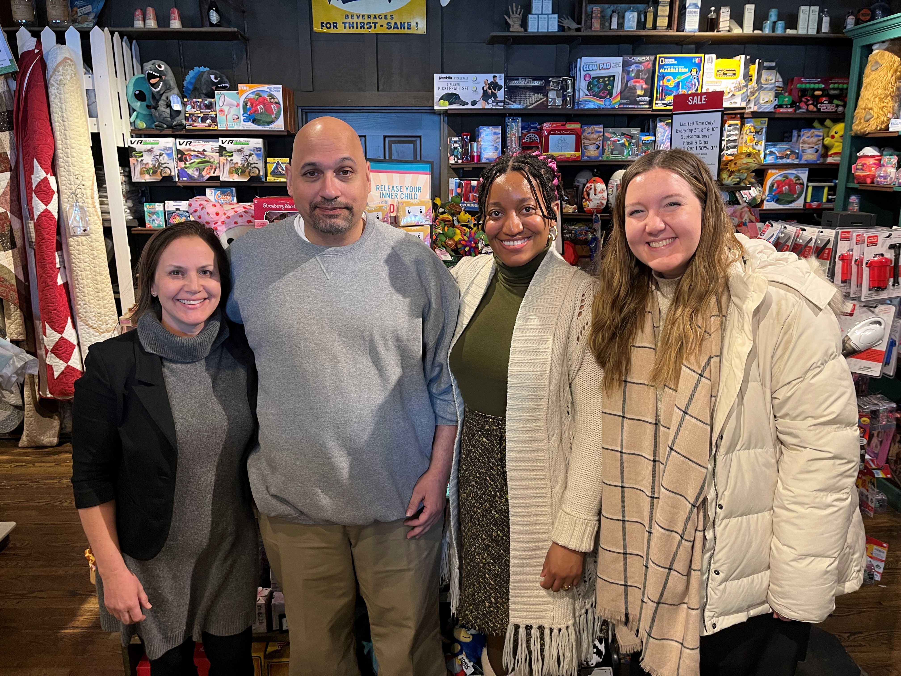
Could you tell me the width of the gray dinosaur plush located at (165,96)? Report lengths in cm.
around 11.6 centimetres

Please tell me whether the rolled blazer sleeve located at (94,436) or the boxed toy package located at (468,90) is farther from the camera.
the boxed toy package

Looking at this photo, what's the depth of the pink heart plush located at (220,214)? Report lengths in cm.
around 277.5 centimetres

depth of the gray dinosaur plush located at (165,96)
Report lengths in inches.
around 138.3 inches

